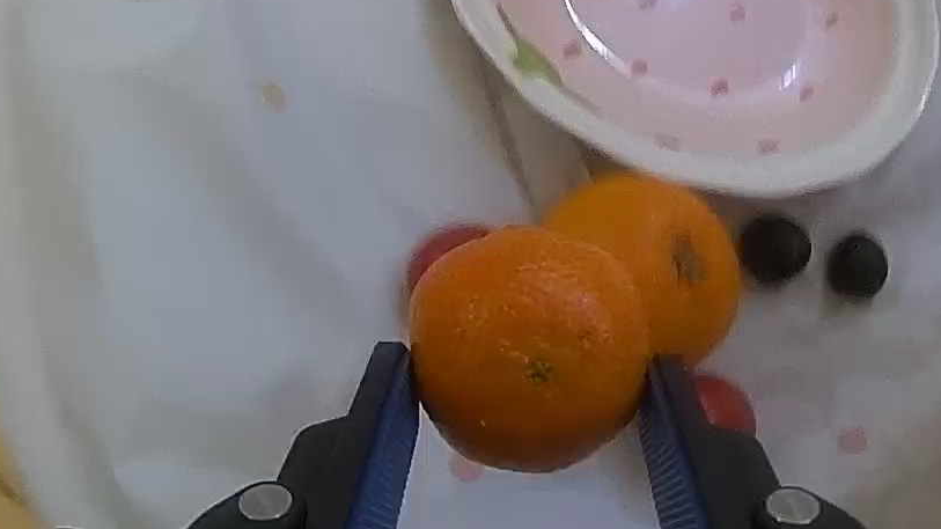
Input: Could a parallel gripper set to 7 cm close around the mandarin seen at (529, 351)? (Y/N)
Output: Y
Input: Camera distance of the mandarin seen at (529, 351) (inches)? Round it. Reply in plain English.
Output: Along the camera's viewing axis, the mandarin seen at (529, 351) is 4 in out.
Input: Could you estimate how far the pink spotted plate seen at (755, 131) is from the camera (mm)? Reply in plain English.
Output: From where the picture was taken, the pink spotted plate seen at (755, 131) is about 247 mm away.
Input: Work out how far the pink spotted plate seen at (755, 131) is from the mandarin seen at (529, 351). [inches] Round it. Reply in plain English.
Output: The distance of the pink spotted plate seen at (755, 131) from the mandarin seen at (529, 351) is about 7 in.
